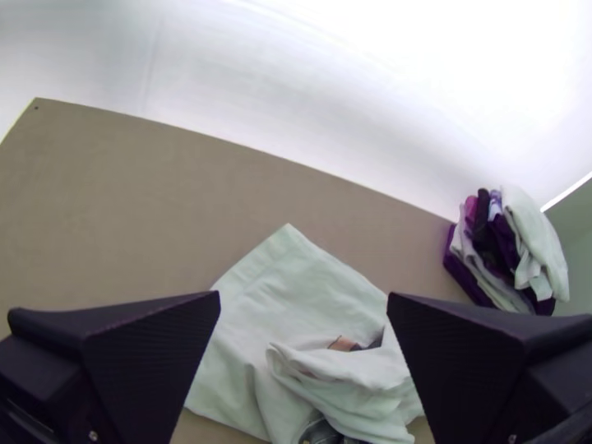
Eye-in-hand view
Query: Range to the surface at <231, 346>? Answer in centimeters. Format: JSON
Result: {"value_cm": 24.7}
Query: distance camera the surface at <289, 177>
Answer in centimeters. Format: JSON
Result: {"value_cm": 46.1}
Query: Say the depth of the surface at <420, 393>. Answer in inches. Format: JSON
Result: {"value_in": 2.9}
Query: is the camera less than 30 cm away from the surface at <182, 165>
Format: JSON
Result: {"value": false}
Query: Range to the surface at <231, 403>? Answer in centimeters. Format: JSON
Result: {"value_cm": 22.9}
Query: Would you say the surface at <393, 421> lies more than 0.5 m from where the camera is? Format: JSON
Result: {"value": false}
